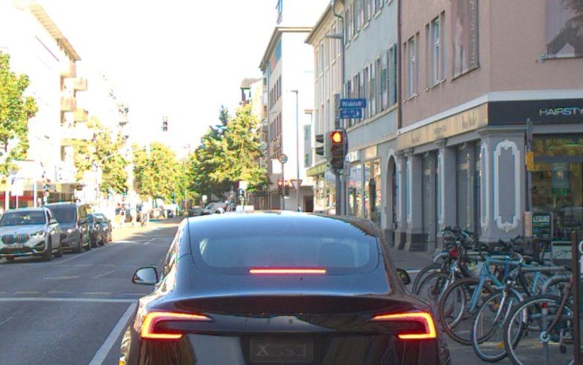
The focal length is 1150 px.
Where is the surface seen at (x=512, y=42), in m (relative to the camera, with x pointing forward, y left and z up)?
(27.58, -5.25, 3.16)

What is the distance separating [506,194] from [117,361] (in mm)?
17649

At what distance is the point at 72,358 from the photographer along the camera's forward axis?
1136 centimetres

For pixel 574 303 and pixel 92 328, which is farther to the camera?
pixel 92 328

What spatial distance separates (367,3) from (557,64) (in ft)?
71.7

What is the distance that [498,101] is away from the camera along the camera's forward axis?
90.6ft

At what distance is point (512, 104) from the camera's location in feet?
90.1

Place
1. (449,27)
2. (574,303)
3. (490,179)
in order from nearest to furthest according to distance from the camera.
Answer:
(574,303)
(490,179)
(449,27)

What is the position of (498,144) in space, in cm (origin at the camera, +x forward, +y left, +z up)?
(2752, -492, 86)

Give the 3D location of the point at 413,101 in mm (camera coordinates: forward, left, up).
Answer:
(37748, -3968, 2508)

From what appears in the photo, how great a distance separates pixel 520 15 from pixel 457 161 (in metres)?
6.10

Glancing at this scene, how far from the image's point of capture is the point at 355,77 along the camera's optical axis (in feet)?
169

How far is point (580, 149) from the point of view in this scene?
1296 inches

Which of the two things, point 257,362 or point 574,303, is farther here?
point 574,303

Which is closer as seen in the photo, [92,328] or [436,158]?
[92,328]

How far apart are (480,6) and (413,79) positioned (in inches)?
391

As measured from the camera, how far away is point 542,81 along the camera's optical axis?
2737cm

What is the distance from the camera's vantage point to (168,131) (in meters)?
64.5

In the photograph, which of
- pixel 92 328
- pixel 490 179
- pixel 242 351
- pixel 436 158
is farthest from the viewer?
pixel 436 158

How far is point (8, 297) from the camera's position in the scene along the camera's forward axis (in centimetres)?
1940

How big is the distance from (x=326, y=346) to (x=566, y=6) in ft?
75.1

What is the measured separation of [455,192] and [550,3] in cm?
696

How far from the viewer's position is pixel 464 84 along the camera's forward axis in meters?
30.4
